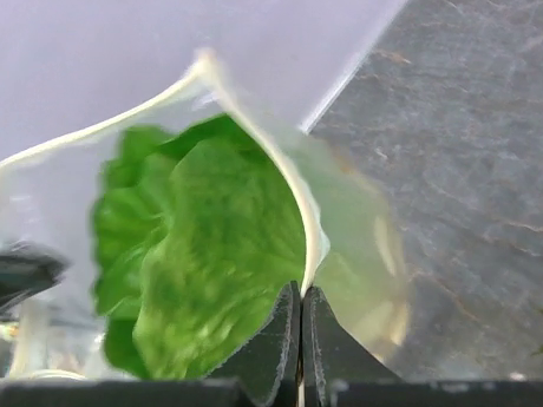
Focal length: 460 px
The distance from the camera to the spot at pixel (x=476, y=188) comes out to 44.1 cm.
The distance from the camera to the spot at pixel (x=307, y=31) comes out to 64.9 cm.
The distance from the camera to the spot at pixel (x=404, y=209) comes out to 49.3 cm.
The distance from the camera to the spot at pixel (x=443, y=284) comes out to 43.3 cm.
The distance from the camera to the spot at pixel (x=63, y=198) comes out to 20.2 cm.
